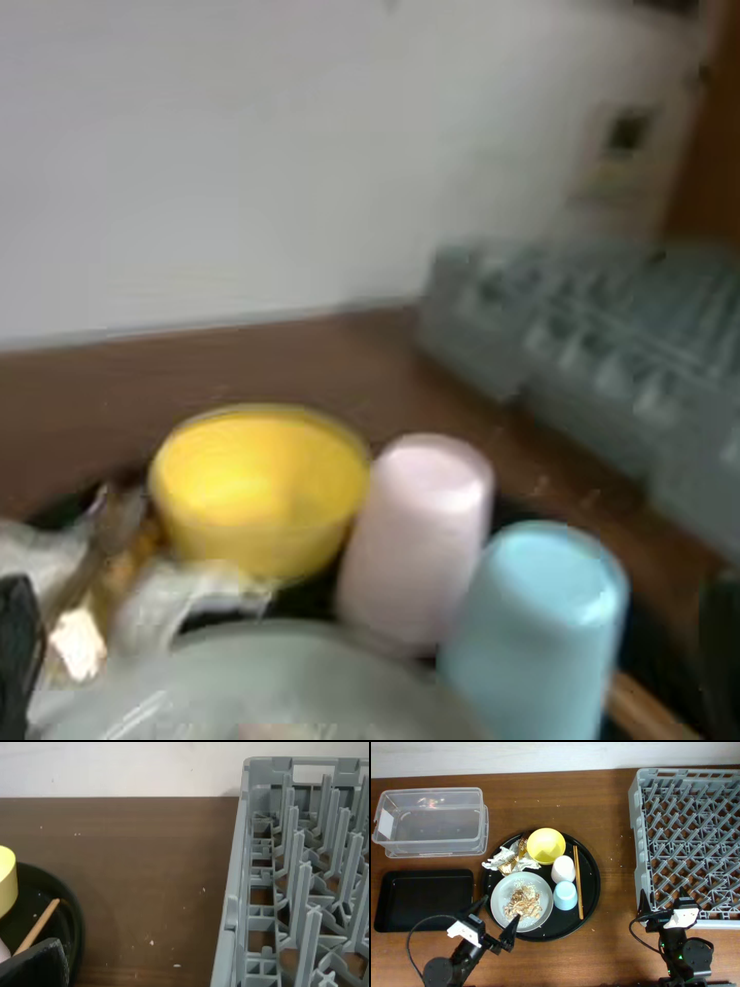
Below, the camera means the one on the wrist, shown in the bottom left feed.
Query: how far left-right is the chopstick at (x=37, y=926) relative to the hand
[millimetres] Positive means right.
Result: -187
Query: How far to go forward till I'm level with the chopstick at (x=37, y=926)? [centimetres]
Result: 19.1
